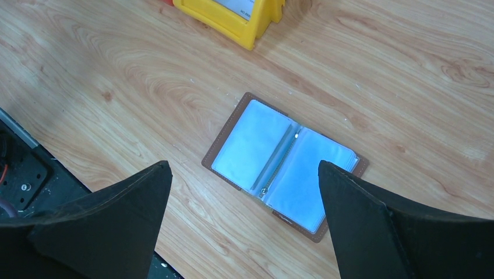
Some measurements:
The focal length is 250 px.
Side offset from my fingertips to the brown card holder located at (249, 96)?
Approximately 1.2 centimetres right.
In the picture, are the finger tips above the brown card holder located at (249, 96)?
No.
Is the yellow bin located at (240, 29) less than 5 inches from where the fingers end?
no
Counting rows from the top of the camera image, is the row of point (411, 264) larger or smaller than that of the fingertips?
The row number is larger for point (411, 264).
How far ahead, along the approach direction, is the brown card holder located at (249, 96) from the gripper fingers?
Something like 14.9 centimetres.
